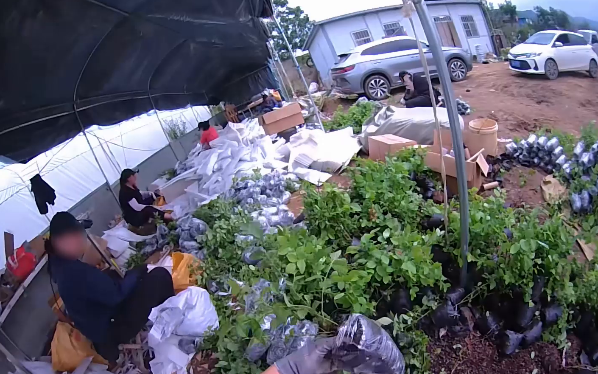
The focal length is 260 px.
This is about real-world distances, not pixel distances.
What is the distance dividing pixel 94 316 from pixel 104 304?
92mm

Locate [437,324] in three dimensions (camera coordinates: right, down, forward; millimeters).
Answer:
(516, 489, 761)

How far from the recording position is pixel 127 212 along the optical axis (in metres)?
2.770

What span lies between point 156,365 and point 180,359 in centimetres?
14.7

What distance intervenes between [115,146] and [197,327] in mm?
3822

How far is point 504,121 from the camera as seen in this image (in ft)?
7.103

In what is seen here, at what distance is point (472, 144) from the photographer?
5.653ft

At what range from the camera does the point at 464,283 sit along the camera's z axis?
2.707 feet

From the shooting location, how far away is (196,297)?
115.4 centimetres

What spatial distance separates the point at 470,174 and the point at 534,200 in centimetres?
58.6

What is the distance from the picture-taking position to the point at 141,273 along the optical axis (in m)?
1.112

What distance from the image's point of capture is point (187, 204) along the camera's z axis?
8.968 feet

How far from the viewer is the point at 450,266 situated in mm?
901

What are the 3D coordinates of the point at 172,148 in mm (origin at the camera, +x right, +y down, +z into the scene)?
(-2717, -891, 5159)

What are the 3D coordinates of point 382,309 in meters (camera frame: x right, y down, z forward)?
(0.355, 0.506, 0.964)

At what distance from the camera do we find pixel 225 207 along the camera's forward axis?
1983mm
